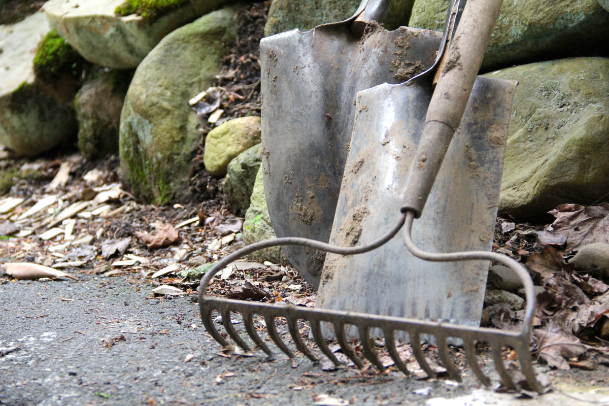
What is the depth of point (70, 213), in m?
4.082
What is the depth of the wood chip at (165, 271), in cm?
267.2
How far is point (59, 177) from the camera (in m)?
4.861
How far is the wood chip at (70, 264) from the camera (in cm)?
301.8
